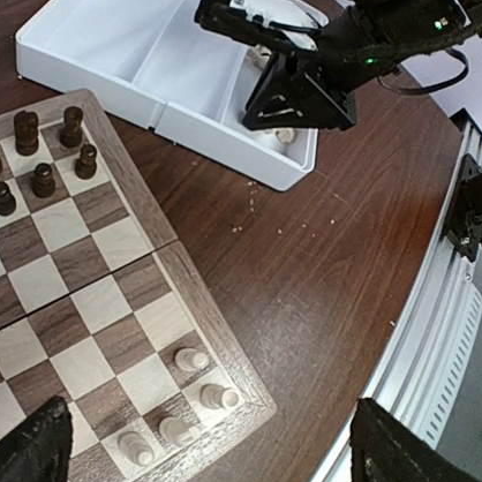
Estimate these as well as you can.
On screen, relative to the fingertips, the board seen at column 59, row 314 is higher.
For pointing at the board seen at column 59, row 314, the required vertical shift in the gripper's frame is down.
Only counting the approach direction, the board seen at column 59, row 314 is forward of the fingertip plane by 11.4 cm.
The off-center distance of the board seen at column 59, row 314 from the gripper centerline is 9.4 cm left.
